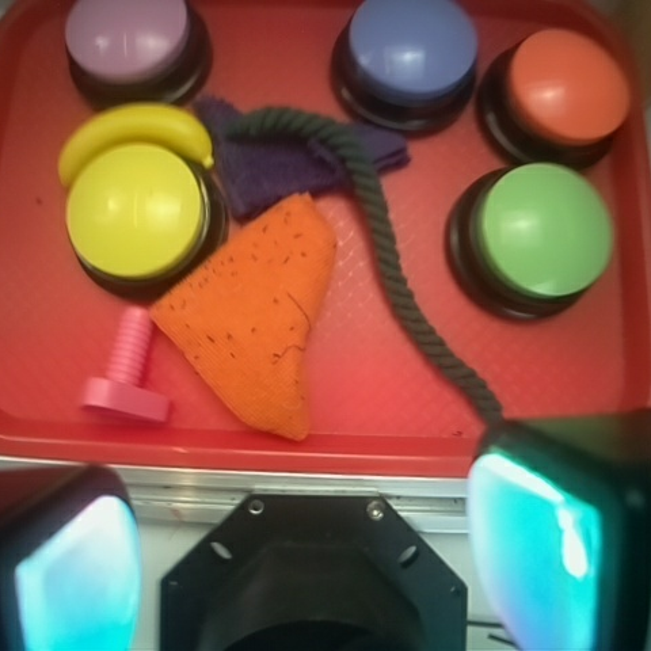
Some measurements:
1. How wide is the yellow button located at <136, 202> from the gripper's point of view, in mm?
roughly 70 millimetres
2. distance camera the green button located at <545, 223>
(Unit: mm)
roughly 222 millimetres
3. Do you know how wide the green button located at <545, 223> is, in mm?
roughly 71 millimetres
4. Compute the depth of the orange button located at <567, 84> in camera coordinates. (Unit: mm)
roughly 227 millimetres
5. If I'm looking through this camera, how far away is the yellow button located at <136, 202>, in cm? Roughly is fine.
roughly 22 centimetres
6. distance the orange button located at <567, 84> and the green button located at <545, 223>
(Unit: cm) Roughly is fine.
roughly 8 centimetres
